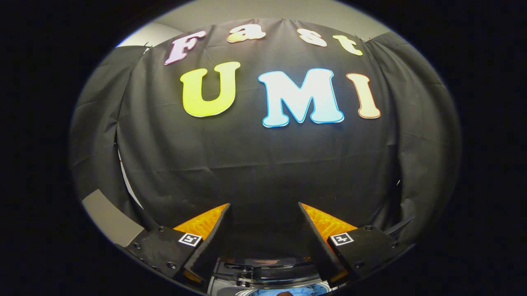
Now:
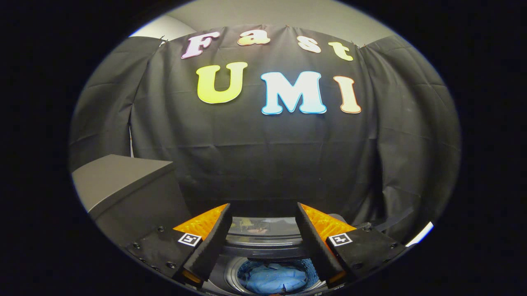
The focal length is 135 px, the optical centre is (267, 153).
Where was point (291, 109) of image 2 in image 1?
[300, 119]
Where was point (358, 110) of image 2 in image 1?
[377, 114]
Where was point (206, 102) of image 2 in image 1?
[194, 115]
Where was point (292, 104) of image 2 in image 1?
[300, 112]
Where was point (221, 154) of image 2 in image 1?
[219, 178]
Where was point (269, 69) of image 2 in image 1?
[268, 68]
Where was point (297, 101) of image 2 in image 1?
[307, 108]
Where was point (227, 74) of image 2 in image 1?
[216, 78]
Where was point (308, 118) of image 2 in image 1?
[322, 129]
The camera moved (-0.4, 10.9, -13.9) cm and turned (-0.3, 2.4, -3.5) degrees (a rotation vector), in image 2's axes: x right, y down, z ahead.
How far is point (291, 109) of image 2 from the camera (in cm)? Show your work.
Match in image 1: (300, 119)
Lens distortion: too large to triangulate
Depth ≈ 68.2 cm
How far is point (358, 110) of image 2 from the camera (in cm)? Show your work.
Match in image 1: (377, 114)
Lens distortion: too large to triangulate
Depth ≈ 66.5 cm
